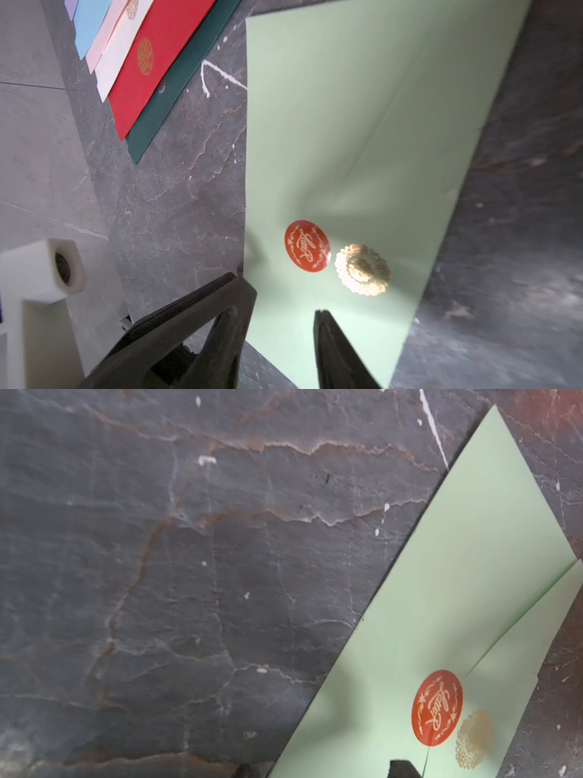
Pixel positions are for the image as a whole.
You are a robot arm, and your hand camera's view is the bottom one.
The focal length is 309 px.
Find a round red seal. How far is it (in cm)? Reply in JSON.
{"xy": [436, 708], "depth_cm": 13.2}
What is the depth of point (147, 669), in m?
0.082
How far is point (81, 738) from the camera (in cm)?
7.7
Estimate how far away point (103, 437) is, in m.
0.075
